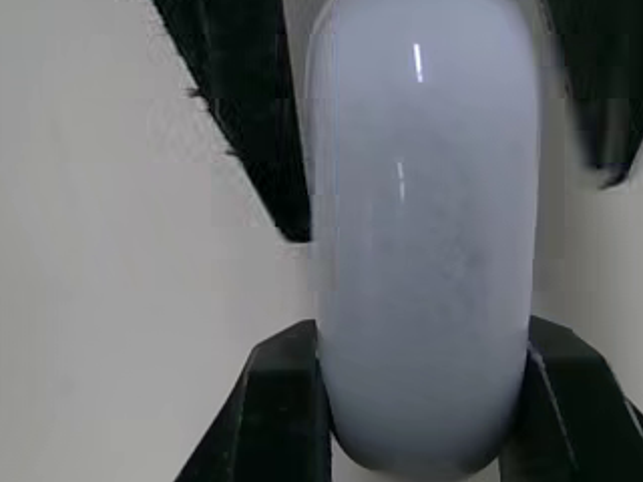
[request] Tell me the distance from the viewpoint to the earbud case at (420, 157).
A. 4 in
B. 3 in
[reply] B.
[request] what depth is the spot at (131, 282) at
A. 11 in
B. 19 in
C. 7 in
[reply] C.
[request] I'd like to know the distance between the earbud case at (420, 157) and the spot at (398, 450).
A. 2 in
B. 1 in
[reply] B.
